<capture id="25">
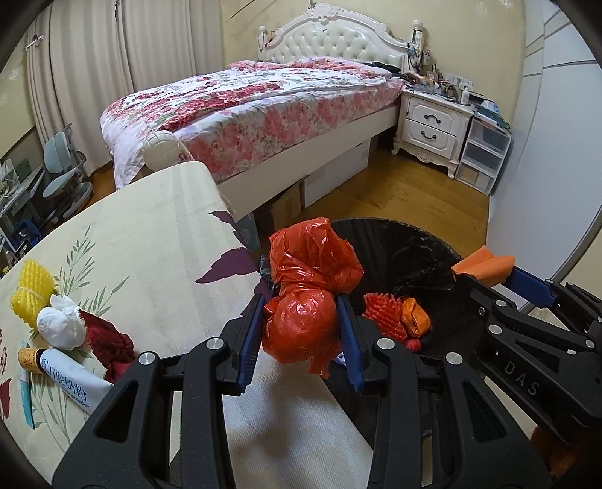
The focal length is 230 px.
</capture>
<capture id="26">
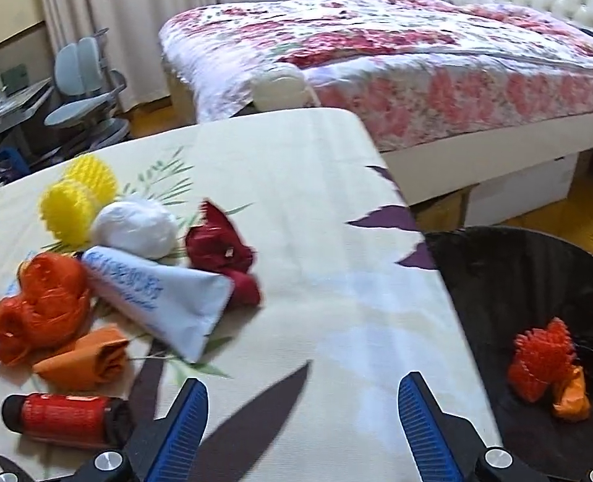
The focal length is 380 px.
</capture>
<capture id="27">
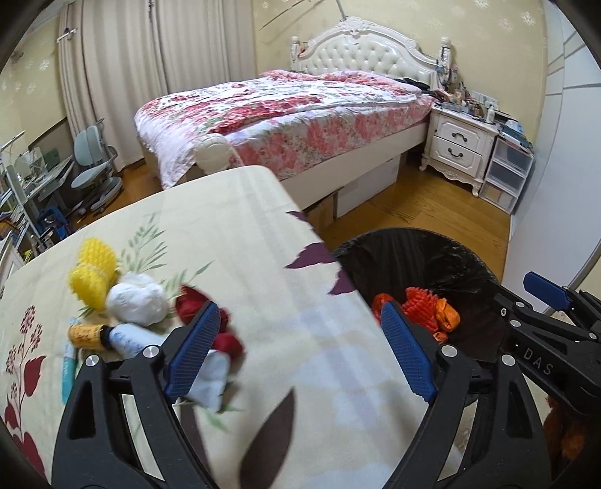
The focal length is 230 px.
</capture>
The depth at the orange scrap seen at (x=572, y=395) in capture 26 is 10.3 inches.
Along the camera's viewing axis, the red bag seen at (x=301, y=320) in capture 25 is 3.8 inches out.
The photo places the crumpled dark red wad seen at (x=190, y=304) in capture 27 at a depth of 5.6 inches.
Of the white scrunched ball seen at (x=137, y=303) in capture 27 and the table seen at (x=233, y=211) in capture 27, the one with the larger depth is the table.
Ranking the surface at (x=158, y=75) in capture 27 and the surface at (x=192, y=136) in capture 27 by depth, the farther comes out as the surface at (x=158, y=75) in capture 27.
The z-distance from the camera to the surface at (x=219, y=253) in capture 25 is 7.1 inches.
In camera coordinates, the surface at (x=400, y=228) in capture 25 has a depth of 11.7 inches.
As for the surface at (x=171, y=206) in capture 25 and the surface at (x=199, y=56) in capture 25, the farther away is the surface at (x=199, y=56) in capture 25.
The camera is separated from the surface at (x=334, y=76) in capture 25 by 38.8 inches.
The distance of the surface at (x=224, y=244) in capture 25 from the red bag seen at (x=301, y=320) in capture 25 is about 4.5 inches.
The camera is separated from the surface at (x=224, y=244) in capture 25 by 7.4 inches.
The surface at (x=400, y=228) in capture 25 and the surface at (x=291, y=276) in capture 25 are 9.1 inches apart.
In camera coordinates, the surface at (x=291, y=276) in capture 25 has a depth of 4.5 inches.
